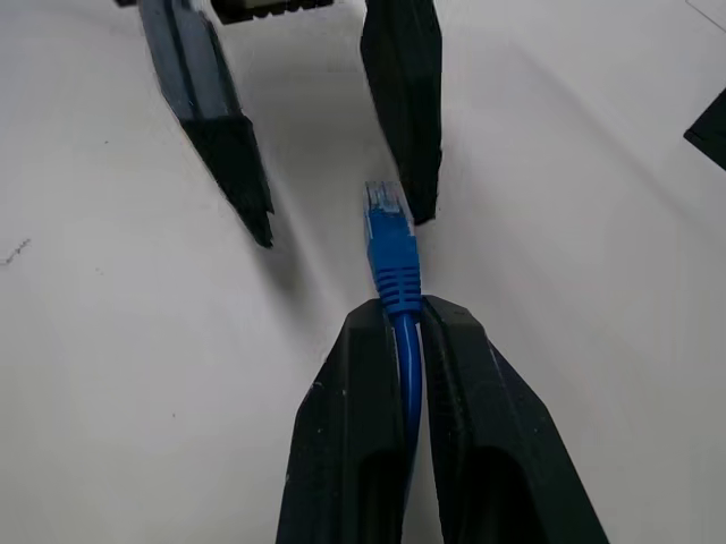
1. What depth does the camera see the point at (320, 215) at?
14.0 cm
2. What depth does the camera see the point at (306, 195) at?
14.1 cm
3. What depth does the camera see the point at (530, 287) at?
14.0 cm
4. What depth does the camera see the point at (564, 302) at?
13.9 cm
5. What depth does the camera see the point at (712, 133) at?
18.6 cm
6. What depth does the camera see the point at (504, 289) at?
13.7 cm
